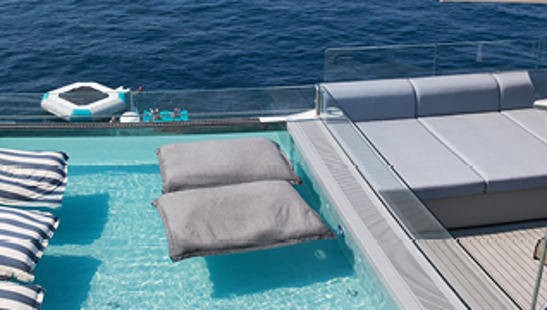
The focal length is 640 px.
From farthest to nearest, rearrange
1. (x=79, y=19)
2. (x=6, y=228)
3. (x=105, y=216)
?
(x=79, y=19), (x=105, y=216), (x=6, y=228)

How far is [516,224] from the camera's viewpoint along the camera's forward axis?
28.6ft

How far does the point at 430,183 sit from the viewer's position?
799 cm

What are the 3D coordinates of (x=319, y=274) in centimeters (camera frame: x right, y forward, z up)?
(43, 732, -128)

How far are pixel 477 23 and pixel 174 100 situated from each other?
22.5 metres

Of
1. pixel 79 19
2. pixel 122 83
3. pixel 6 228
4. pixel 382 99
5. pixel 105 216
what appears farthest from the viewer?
pixel 79 19

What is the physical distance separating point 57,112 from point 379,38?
695 inches

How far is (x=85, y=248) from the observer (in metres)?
7.19

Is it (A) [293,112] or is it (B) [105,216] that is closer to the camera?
(B) [105,216]

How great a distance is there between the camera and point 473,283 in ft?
20.4

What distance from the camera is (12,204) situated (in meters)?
7.05

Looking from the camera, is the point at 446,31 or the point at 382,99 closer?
the point at 382,99

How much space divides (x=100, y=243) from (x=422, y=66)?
552 cm

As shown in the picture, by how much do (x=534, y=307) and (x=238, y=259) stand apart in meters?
2.90

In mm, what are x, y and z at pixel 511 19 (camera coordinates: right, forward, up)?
(9858, 30260, 5912)

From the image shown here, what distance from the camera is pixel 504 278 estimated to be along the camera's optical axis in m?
7.69

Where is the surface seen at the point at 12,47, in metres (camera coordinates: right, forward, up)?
(-9.56, 21.96, 3.95)

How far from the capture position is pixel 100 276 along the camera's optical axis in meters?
6.80

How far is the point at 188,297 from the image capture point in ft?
22.0

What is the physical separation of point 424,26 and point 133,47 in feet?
38.8

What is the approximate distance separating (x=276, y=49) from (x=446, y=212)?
54.0 ft

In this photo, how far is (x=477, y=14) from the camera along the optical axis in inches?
1200
